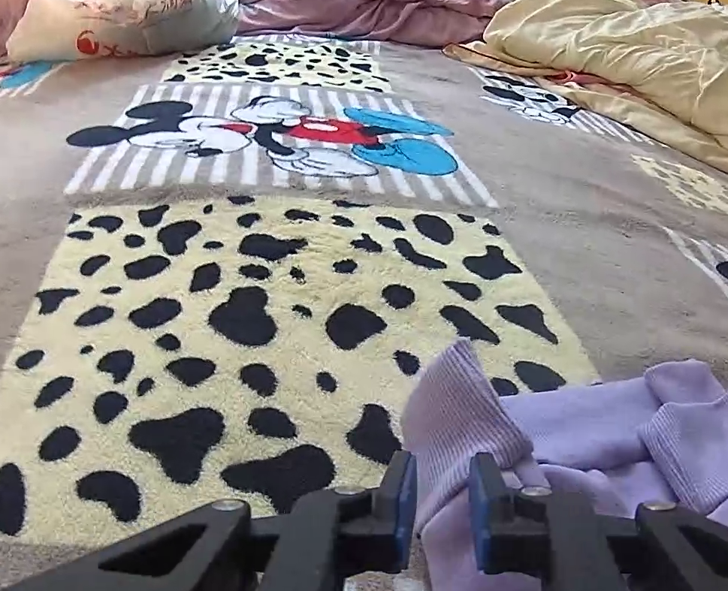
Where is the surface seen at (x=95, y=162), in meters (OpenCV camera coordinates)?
(-0.225, -0.112, 0.420)

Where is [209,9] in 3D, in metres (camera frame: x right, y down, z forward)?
(-0.240, -0.425, 0.736)

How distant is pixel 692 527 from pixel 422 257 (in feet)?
0.914

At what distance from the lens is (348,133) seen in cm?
51.9

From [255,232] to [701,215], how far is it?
45.0 cm

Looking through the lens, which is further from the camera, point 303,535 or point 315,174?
point 315,174

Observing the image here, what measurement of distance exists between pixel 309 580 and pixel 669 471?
189 millimetres

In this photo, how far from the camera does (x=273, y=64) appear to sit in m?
0.735

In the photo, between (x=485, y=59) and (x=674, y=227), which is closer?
(x=674, y=227)

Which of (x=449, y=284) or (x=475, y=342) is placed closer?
(x=475, y=342)

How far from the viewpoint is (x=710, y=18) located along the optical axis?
0.763 meters

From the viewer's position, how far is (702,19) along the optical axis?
76.0 centimetres

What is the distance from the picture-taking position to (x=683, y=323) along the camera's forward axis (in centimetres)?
33.3

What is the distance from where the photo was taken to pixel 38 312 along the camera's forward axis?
0.268 metres

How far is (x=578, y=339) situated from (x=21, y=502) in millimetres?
287

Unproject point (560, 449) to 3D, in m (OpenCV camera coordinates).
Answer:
(0.080, 0.063, 0.214)

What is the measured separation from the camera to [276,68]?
2.338ft

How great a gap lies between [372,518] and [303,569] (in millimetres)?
25

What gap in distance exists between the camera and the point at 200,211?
36.7cm

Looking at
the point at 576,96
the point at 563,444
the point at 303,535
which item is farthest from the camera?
the point at 576,96

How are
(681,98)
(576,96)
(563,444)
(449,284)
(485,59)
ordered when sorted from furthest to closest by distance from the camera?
(485,59) → (576,96) → (681,98) → (449,284) → (563,444)

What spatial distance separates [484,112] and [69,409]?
606 millimetres

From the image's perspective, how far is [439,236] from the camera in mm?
377
